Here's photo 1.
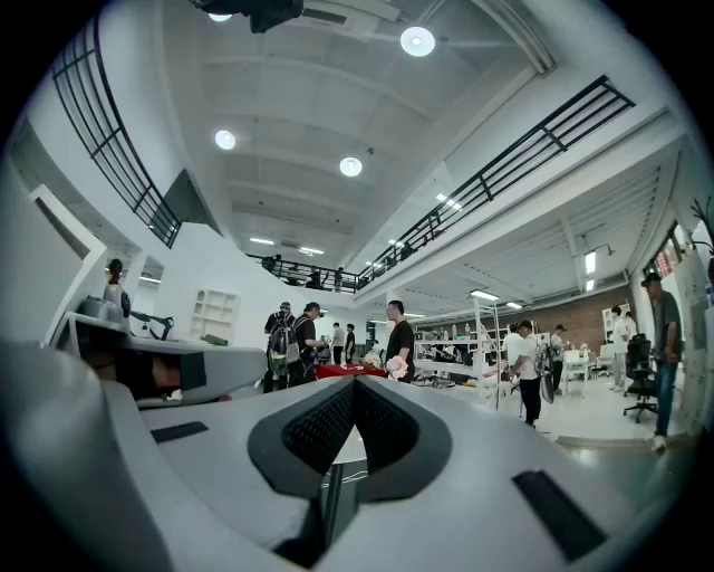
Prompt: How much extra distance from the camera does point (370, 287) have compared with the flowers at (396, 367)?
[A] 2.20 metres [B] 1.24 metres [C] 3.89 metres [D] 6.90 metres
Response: C

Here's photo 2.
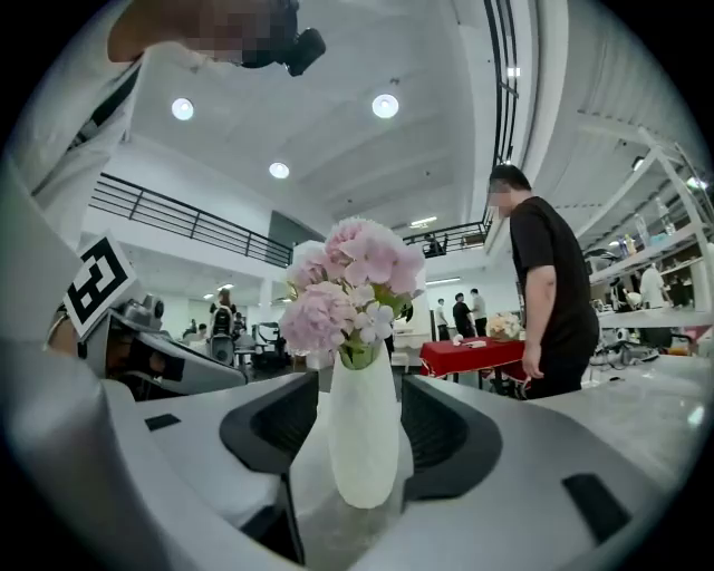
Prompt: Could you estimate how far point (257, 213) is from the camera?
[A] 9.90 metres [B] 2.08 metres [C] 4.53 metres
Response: C

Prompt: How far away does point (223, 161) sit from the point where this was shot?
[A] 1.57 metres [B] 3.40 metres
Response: B

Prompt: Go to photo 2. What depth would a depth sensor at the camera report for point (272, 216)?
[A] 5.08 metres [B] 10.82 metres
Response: A

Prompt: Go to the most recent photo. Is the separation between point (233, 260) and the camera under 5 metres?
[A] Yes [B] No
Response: A

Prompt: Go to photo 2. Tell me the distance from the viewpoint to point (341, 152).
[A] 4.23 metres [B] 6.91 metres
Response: A

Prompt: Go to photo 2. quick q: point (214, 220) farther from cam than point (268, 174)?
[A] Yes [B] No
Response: B

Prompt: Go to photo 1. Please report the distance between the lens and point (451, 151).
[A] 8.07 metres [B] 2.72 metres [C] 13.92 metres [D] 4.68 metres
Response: B

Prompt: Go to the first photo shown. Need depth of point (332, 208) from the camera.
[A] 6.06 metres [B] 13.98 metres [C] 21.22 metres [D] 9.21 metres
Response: A

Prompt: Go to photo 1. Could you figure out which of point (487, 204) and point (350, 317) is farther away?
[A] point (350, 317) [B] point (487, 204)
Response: A

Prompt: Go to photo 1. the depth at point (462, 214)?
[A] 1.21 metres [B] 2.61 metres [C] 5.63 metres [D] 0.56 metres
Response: B

